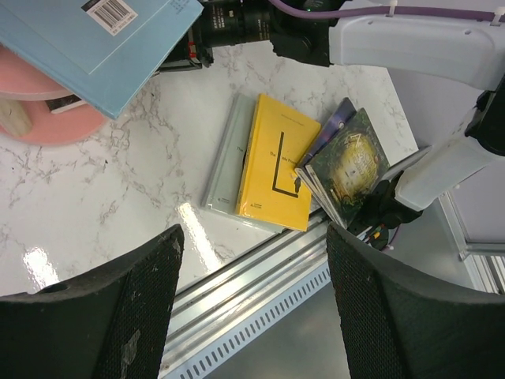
The approach depth from the fingertips to the pale blue book located at 120,69 is about 169 millimetres.
Aligning the TCP with the pale blue book located at 120,69 requires a shift to the left.
